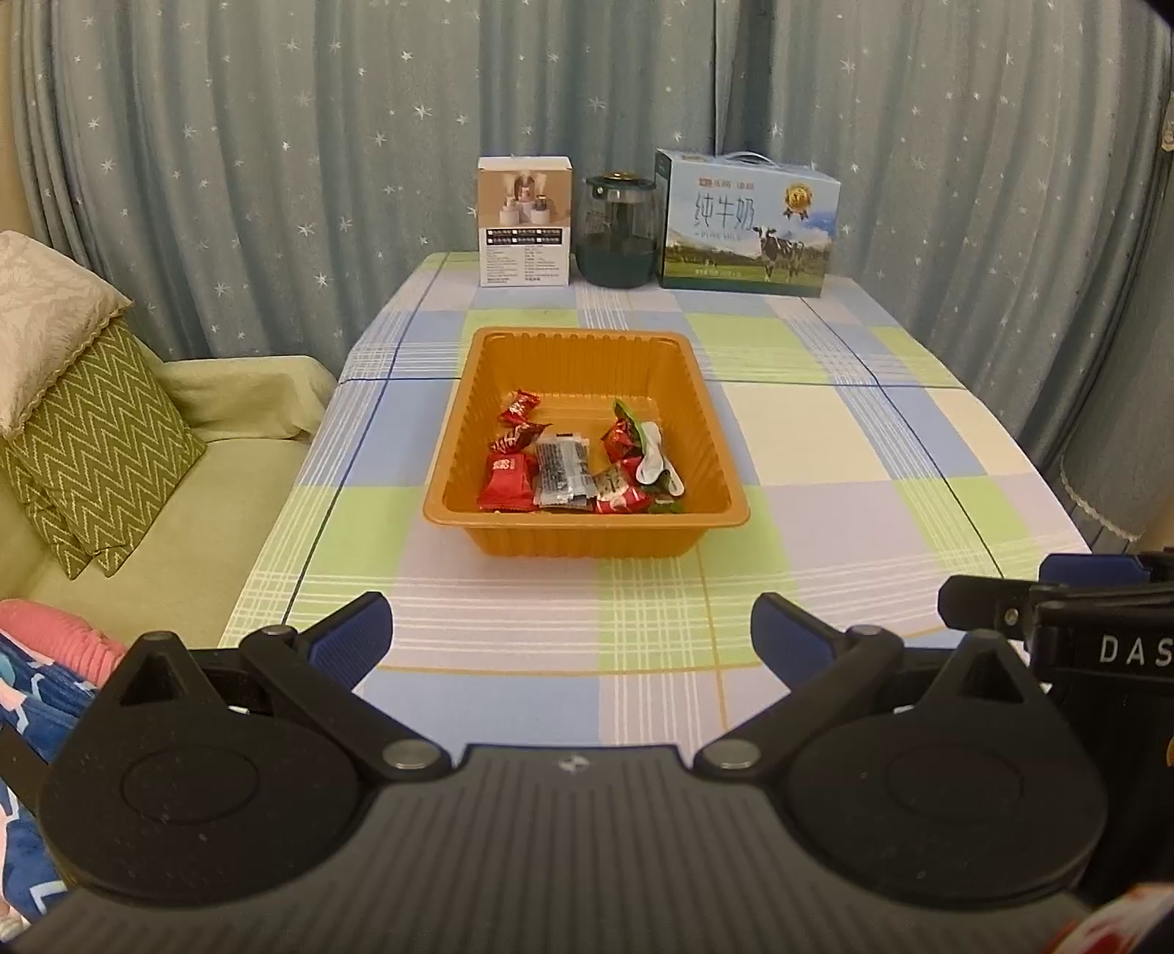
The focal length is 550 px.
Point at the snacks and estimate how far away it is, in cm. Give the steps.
Location: (580, 467)
Endpoints: (538, 473), (589, 472)
Apparent size = √((589 - 538)² + (473 - 472)²) = 51 px
Real size ≈ 4.1 cm
Depth = focal length · real size / apparent size = 550 · 4.1 / 51 = 44.2 cm
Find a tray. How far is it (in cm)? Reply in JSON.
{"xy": [588, 349], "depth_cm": 54.4}
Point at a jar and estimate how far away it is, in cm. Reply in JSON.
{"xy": [617, 232], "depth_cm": 74.5}
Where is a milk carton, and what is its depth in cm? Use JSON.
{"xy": [745, 221], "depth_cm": 73.5}
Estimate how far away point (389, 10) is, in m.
0.658
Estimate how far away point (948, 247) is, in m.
0.970
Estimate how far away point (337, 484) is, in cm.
45.6
